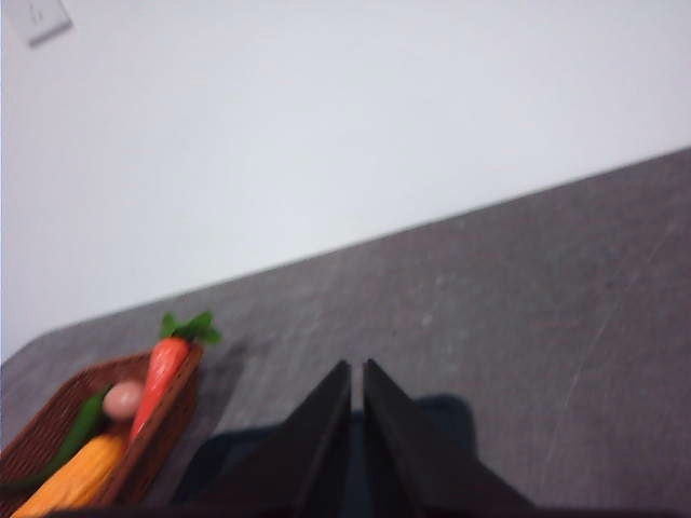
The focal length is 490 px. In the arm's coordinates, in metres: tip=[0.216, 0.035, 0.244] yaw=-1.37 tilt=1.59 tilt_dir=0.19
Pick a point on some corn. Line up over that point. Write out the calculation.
Corn: at (70, 481)
Where the gripper would land: below the image
Gap right in the image ≈ -0.330 m
Gap up in the image ≈ 0.232 m
Image right, in the arm's axes = (cos(yaw), sin(yaw)) = (cos(-1.37), sin(-1.37)) = (0.199, -0.980)
Image up, in the arm's axes = (-sin(yaw), cos(yaw)) = (0.980, 0.199)
Move = gap right × image right + gap up × image up = -0.330 × (0.199, -0.980) + 0.232 × (0.980, 0.199) = (0.162, 0.370) m
New position = tip + move = (0.216, 0.035) + (0.162, 0.370) = (0.378, 0.405) m
Distance to move = √(0.162² + 0.370²) = 0.404 m
Lined up to begin with (within 0.02 m)? 0.404 ≥ 0.02, so no
